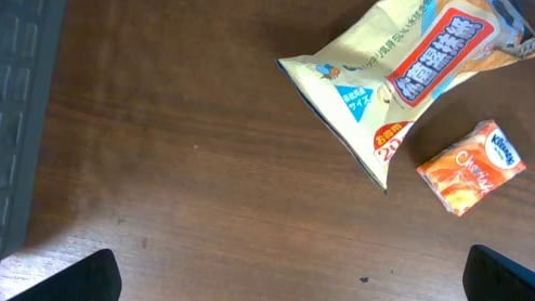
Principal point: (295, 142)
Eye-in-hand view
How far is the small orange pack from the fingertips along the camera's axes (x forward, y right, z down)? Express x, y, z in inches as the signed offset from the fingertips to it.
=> (7.9, 6.2, -0.7)
